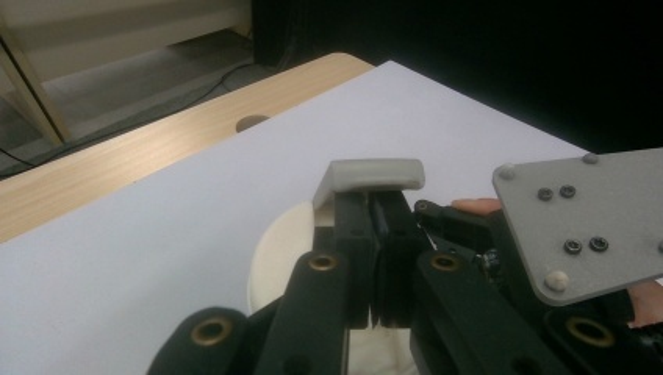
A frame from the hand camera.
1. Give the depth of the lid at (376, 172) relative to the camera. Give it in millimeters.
The lid at (376, 172) sits about 95 mm away.
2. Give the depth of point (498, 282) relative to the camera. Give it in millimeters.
Point (498, 282) sits about 144 mm away.
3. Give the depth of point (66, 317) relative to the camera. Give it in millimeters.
Point (66, 317) sits about 223 mm away.
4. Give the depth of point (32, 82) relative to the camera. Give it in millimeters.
Point (32, 82) sits about 1123 mm away.
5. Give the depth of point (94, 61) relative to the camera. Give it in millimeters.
Point (94, 61) sits about 1258 mm away.
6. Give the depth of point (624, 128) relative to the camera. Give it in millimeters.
Point (624, 128) sits about 631 mm away.
